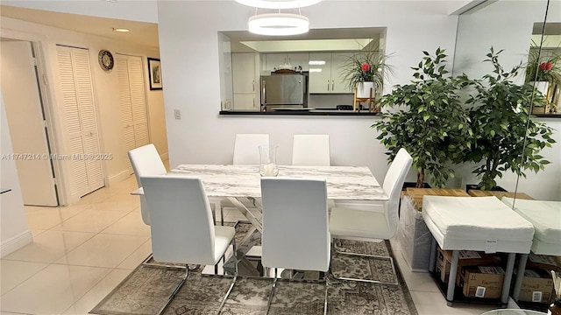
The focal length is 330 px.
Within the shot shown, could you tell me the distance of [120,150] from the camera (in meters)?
5.00

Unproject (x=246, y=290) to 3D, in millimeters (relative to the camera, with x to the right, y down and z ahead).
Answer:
(-244, 962, 2363)

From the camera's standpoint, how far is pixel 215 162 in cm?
393

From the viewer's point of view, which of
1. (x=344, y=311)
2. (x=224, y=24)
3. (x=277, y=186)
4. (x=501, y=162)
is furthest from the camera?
(x=224, y=24)

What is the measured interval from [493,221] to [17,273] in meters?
3.52

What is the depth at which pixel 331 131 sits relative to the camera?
145 inches

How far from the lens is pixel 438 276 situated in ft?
8.07

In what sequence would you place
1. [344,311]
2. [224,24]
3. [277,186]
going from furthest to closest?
[224,24]
[344,311]
[277,186]

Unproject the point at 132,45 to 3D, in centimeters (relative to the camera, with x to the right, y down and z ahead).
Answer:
(-232, -177, 513)

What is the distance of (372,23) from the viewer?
11.1ft

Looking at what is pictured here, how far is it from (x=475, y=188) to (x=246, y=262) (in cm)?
229

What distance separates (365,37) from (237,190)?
286cm

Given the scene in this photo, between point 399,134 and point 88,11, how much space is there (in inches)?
126

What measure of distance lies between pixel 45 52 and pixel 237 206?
2.96 metres

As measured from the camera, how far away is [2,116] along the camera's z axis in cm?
282

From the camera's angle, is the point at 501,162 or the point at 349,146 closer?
the point at 501,162

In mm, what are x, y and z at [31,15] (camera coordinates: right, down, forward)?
(-2331, -1336, 3061)

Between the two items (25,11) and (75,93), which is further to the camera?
(75,93)

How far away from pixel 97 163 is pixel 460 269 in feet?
14.9

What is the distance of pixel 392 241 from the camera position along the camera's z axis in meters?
3.11

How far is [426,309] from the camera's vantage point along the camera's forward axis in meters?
2.17

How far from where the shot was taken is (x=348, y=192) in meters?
2.17

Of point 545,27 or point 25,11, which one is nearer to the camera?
point 545,27
